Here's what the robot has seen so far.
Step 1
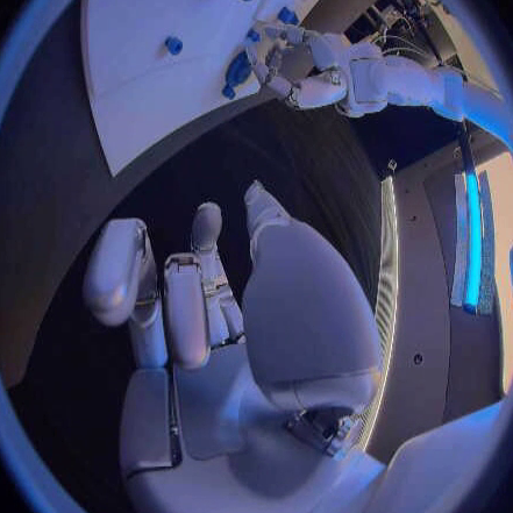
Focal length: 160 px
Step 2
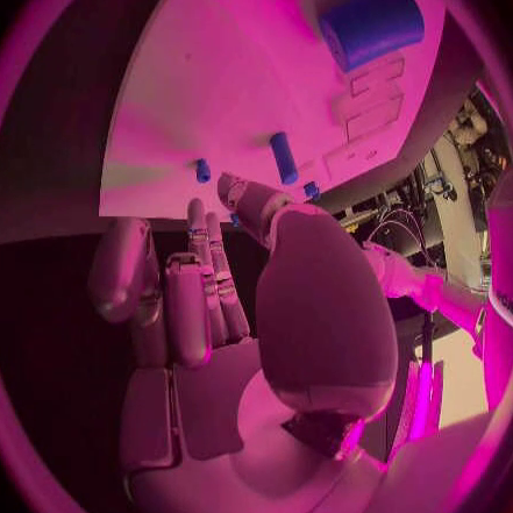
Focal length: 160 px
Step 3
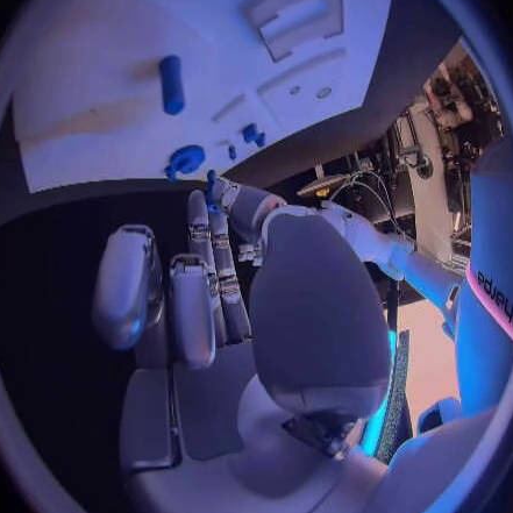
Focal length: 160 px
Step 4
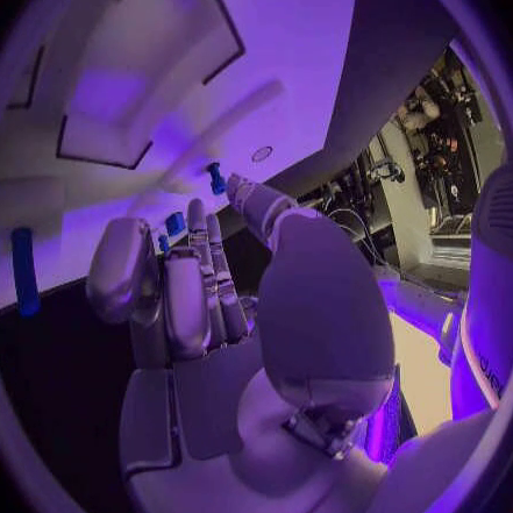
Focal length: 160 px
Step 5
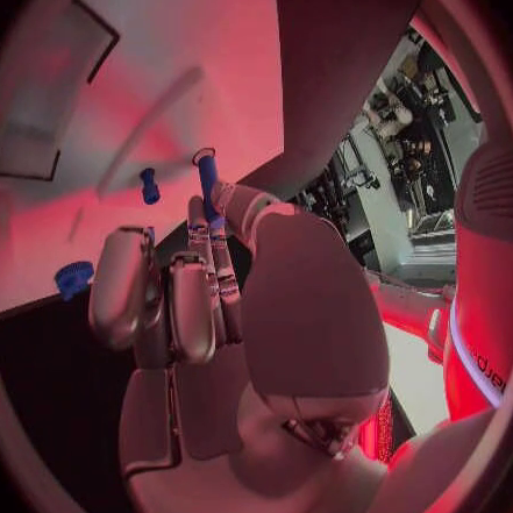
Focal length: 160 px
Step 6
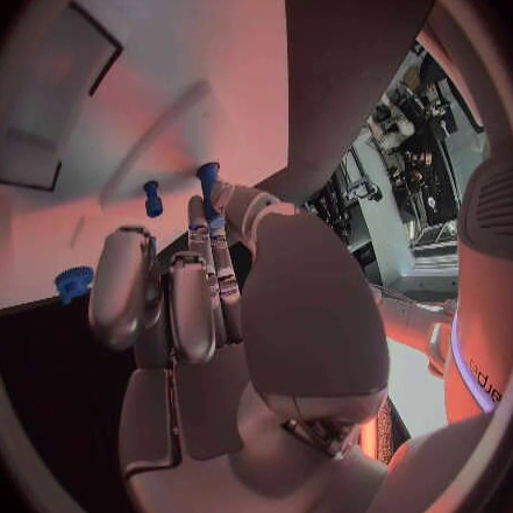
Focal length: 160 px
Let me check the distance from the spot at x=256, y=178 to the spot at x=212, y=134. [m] I get 0.11 m.
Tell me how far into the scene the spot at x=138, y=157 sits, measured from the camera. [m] 0.07 m, roughly.
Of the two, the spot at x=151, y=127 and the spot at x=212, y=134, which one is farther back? The spot at x=212, y=134 is further.
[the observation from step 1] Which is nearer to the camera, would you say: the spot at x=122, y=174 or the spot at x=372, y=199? The spot at x=122, y=174 is in front.
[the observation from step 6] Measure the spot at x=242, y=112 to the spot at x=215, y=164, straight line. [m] 0.04 m
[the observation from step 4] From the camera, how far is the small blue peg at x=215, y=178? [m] Depth: 0.12 m.
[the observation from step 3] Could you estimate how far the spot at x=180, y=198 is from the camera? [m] 0.39 m.
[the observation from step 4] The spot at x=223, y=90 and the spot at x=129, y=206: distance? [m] 0.11 m
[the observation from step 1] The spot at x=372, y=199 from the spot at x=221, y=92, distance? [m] Best guess: 2.38 m.
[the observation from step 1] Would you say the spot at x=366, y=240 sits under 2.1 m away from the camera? Yes
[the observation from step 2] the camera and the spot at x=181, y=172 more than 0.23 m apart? No
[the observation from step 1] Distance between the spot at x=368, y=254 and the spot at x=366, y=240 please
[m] Looks like 0.13 m.
